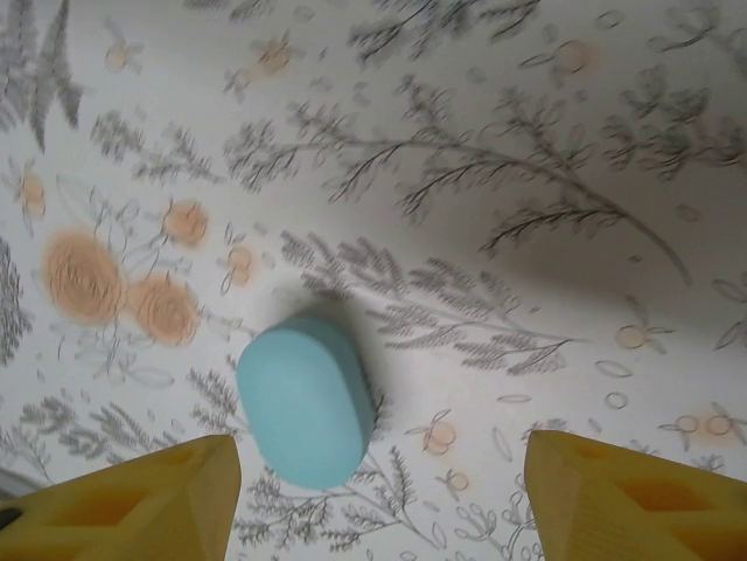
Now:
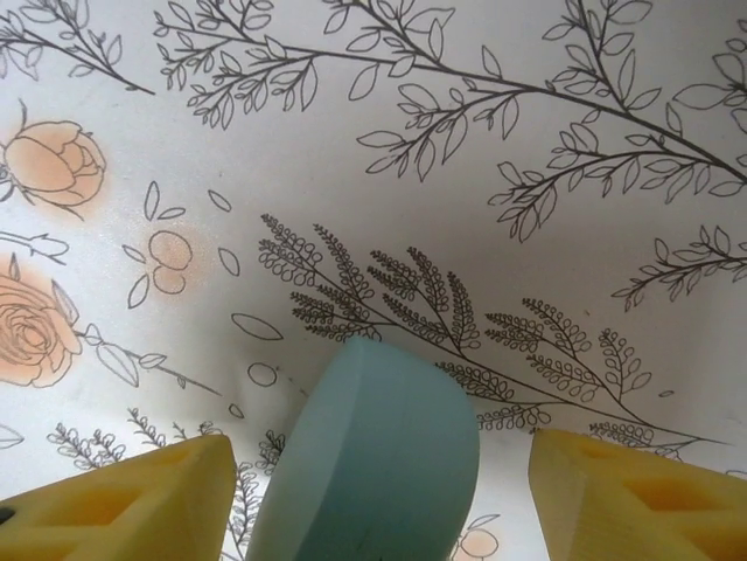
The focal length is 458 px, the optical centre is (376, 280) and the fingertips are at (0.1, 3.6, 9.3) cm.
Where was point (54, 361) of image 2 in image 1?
[188, 330]
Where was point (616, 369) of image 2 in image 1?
[497, 297]
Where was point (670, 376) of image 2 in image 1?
[533, 297]
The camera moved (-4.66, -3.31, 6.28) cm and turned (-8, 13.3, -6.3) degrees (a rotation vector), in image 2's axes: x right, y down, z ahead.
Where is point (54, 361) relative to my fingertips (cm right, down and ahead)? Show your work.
Match in image 1: (188, 330)
Lens distortion: small
Without the rotation = (188, 330) rotated by (8, -13.3, 6.3) degrees = (47, 238)
Parallax in y = 238 - 361 = -123 px
Pixels from centre = 238 - 280 = -42 px
Depth = (focal length * move down - pixels from centre * move ahead) / parallax = (458 * (-3.31) - (-42) * 6.28) / (-123) = (-1515.98 - (-263.76)) / (-123) = -1252.22 / (-123) = 10.2 cm
Right of the camera = (x - centre x) * depth / focal length = (54 - 376) * 10.2 / 458 = -7.2 cm
Down from the camera = (y - centre y) * depth / focal length = (361 - 280) * 10.2 / 458 = 1.8 cm
Offset = (right, down, depth) - fingertips = (-7.2, 1.8, 10.2) - (0.1, 3.6, 9.3) = (-7.3, -1.8, 0.9) cm
Would the fingertips close on that exact spot? no
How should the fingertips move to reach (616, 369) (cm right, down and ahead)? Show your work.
Match in image 1: (497, 297)
Lens distortion: small
Without the rotation = (497, 297) rotated by (8, -13.3, 6.3) degrees = (389, 240)
Parallax in x = 389 - 616 = -227 px
Pixels from centre = 389 - 376 = 13 px
Depth = (focal length * move right - pixels from centre * move ahead) / parallax = (458 * (-4.66) - 13 * 6.28) / (-227) = (-2134.28 - 81.64) / (-227) = -2215.92 / (-227) = 9.8 cm
Right of the camera = (x - centre x) * depth / focal length = (616 - 376) * 9.8 / 458 = 5.1 cm
Down from the camera = (y - centre y) * depth / focal length = (369 - 280) * 9.8 / 458 = 1.9 cm
Offset = (right, down, depth) - fingertips = (5.1, 1.9, 9.8) - (0.1, 3.6, 9.3) = (5.0, -1.7, 0.5) cm
Would the fingertips close on that exact spot? no
